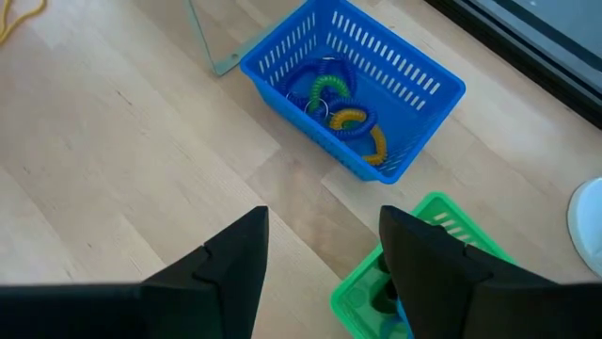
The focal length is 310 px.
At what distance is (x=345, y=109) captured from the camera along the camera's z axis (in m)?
0.268

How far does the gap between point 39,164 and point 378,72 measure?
321 millimetres

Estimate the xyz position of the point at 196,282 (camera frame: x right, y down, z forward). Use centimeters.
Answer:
(-1.9, 2.1, 5.6)

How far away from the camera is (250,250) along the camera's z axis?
0.250 ft

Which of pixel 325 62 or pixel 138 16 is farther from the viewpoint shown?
pixel 138 16

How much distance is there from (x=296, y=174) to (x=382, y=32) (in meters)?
0.144

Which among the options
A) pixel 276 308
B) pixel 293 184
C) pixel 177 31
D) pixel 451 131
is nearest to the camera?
pixel 276 308

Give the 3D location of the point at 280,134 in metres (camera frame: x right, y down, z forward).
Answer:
(-0.018, -0.032, 0.288)

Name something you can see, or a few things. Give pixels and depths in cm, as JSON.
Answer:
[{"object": "green basket", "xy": [361, 299], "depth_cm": 24.4}, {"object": "blue basket", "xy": [353, 89], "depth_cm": 29.7}]

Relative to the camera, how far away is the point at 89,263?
24.6 centimetres

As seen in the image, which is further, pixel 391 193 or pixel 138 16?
pixel 138 16

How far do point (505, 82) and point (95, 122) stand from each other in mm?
411

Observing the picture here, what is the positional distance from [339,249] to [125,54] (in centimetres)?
28.3

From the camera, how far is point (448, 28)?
1.101 ft

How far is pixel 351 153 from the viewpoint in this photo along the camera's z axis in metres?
0.225

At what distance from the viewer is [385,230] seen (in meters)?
0.103

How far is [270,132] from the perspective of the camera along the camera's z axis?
0.289 m

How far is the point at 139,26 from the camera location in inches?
12.55
